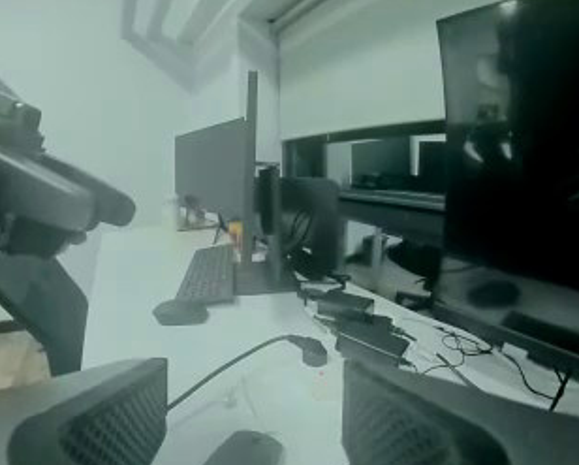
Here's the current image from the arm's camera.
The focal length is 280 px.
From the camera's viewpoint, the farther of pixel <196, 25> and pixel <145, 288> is pixel <196, 25>.
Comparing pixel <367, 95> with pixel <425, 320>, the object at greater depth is pixel <367, 95>.
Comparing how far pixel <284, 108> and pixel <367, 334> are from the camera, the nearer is pixel <367, 334>.
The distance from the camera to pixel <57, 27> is 1269 mm.
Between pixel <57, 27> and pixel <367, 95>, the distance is 2053 mm.
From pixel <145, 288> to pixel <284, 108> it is 1064 mm.
